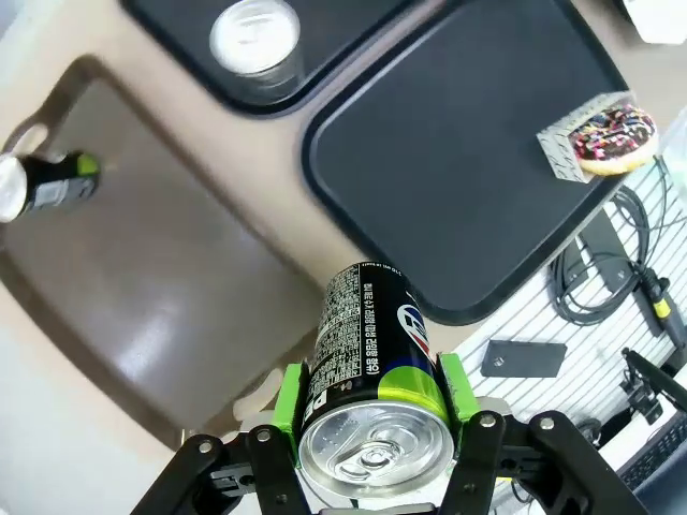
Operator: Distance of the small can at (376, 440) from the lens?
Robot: The z-distance from the camera to the small can at (376, 440) is 11.6 centimetres.
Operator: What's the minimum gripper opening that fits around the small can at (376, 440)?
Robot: Width-wise, the small can at (376, 440) comes in at 4.6 centimetres.
